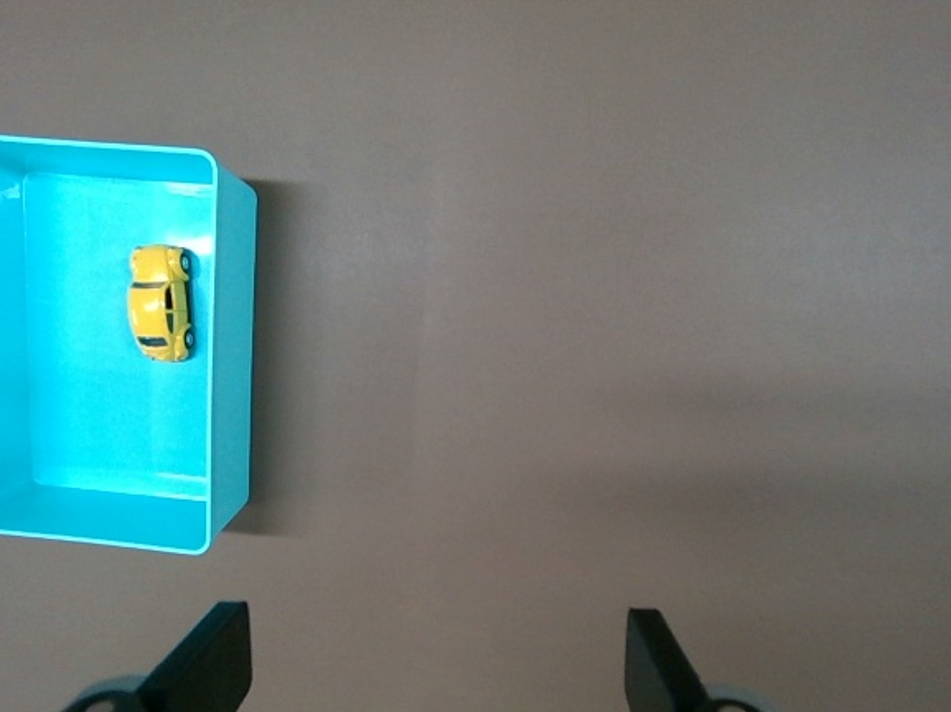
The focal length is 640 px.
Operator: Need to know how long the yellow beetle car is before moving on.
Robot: Approximately 10.2 cm
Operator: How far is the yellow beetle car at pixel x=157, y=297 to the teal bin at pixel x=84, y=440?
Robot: Approximately 18.0 cm
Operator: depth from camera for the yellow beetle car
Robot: Approximately 55.4 cm
